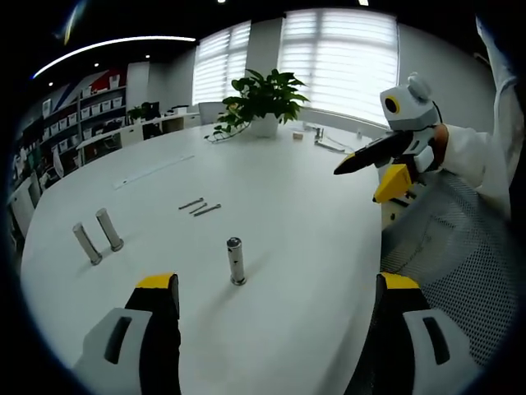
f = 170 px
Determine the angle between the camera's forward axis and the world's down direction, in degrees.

roughly 59°

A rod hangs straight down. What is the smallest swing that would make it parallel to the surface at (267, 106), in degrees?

roughly 20°

